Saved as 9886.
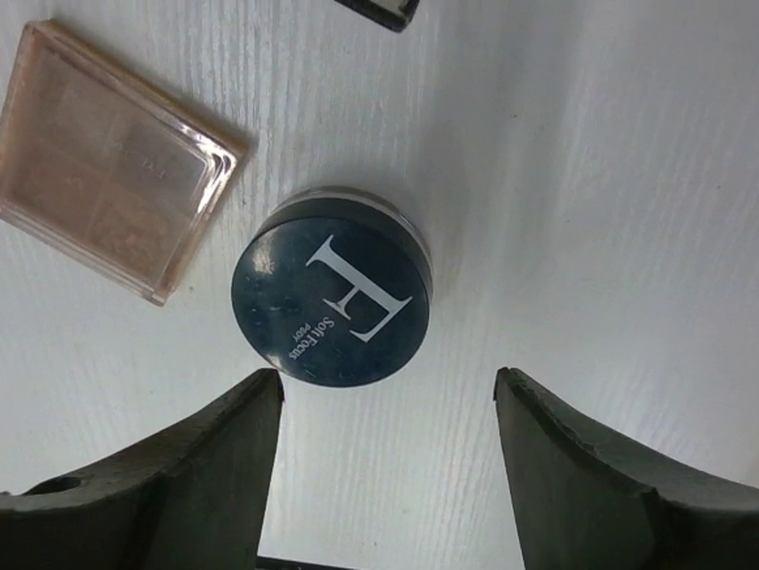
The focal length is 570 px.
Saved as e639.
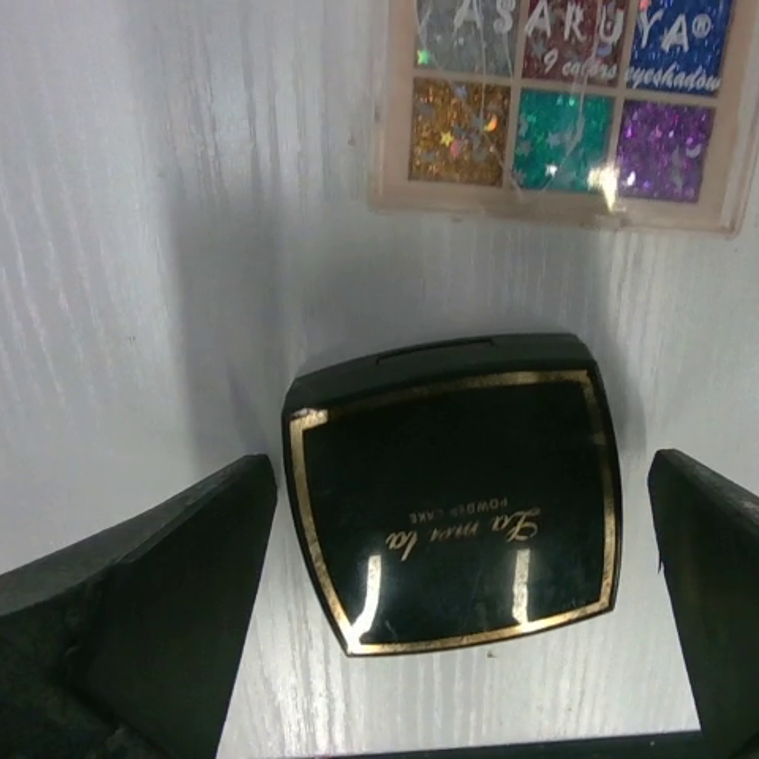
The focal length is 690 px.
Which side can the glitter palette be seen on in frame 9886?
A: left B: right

A: left

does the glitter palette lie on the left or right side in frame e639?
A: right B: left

A: right

